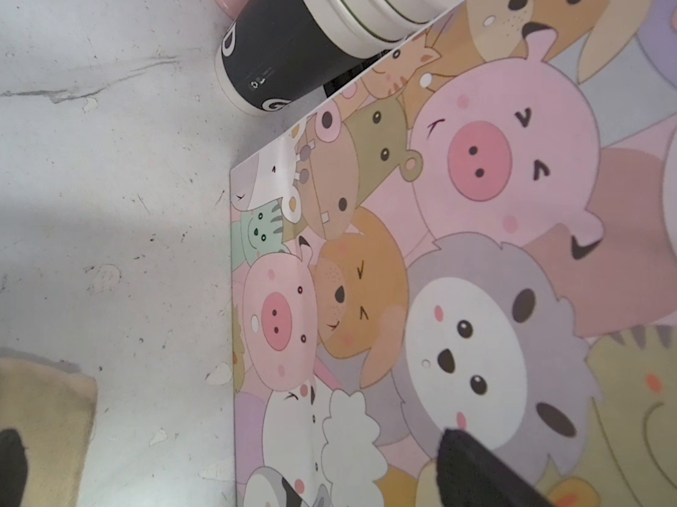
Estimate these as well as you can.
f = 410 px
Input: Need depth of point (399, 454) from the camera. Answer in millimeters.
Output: About 167 mm
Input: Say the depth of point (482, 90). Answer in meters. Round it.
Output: About 0.16 m
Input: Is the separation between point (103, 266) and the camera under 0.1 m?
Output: No
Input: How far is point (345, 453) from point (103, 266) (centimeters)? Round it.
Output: About 14 cm
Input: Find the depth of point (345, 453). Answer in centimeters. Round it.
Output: About 18 cm
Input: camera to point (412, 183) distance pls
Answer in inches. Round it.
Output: About 7 in
